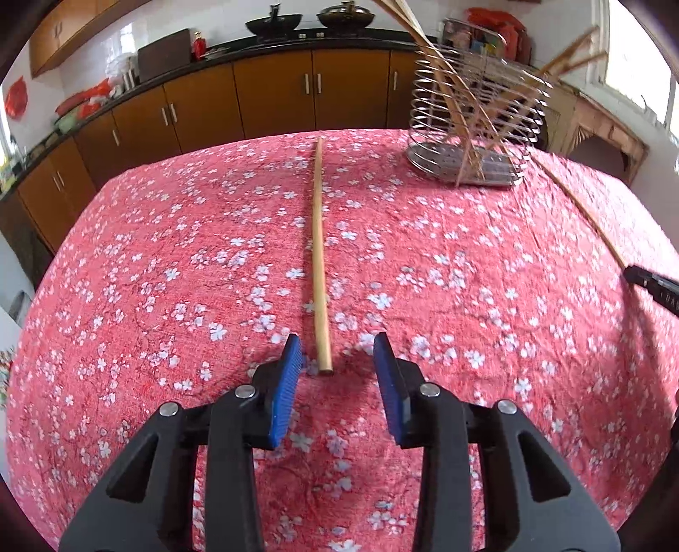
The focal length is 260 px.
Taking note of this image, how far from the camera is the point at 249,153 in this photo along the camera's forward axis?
26.1 centimetres

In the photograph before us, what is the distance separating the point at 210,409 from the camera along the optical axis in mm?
66

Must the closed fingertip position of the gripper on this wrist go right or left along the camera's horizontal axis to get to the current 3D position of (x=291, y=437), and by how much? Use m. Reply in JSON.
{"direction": "left", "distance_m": 0.020}

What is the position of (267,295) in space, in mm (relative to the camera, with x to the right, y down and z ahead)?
(-40, 11, 143)

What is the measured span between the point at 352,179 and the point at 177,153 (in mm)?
1357

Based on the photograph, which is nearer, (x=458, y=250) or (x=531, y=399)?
(x=531, y=399)

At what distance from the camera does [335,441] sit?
95 millimetres

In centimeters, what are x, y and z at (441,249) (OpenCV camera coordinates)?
(6.8, -1.8, 16.4)

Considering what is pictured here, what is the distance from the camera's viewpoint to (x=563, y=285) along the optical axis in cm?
14.4

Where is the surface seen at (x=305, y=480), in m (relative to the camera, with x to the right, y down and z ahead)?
(-0.014, 0.084, 0.084)

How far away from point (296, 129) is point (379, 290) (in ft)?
4.14

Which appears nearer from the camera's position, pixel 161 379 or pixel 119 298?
pixel 161 379

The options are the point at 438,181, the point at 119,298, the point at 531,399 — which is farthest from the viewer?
the point at 438,181

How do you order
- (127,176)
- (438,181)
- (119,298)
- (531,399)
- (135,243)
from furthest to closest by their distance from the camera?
(127,176) > (438,181) > (135,243) > (119,298) > (531,399)

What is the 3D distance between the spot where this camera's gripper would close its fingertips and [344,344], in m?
0.007

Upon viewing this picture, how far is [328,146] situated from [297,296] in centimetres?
19.5

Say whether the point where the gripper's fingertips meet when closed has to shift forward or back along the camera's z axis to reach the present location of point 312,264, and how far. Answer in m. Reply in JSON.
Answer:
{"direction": "forward", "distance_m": 0.025}

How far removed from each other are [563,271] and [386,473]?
0.19 meters

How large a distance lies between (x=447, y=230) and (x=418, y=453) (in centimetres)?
14.5

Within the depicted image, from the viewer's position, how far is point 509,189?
0.22 meters

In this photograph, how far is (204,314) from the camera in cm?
13.4

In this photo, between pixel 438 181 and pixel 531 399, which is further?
pixel 438 181

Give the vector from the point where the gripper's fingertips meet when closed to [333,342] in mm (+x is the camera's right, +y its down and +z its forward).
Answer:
(-2, -3, -5)

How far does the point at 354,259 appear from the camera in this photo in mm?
159

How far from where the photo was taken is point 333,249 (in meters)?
0.16

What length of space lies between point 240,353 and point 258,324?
19 mm

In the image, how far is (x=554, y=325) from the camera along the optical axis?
12.4 centimetres
